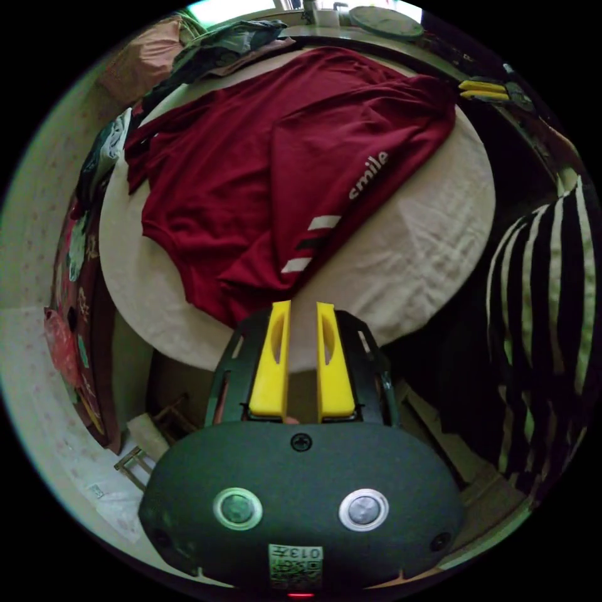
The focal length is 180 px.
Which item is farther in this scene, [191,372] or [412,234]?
[191,372]

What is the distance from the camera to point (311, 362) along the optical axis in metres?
0.19

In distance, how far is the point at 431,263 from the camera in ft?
0.56

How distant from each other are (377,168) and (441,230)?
107mm

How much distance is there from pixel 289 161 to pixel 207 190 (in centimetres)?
11.8

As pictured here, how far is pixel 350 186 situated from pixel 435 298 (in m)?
0.16

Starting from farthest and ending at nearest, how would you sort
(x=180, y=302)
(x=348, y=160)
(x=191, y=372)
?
1. (x=191, y=372)
2. (x=180, y=302)
3. (x=348, y=160)

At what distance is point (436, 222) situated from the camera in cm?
16.5

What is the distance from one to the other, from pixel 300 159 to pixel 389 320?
21.5 cm

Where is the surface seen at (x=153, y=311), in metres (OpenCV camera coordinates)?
(-0.238, 0.010, 0.217)

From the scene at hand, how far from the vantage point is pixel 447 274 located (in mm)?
170

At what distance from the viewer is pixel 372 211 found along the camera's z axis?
0.17 m

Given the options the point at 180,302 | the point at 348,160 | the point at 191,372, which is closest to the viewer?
the point at 348,160

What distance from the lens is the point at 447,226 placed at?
0.539 ft

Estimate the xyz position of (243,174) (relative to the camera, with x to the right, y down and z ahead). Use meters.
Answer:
(-0.078, -0.168, 0.183)

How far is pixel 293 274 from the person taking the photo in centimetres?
17.9

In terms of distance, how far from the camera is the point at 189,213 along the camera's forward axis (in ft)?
0.64

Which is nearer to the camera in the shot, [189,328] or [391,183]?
[391,183]

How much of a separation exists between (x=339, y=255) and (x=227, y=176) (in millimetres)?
185

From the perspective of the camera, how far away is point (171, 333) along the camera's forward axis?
215mm

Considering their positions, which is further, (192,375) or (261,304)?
(192,375)

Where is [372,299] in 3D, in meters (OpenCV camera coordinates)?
(0.074, -0.006, 0.182)

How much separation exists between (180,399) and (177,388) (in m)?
0.10
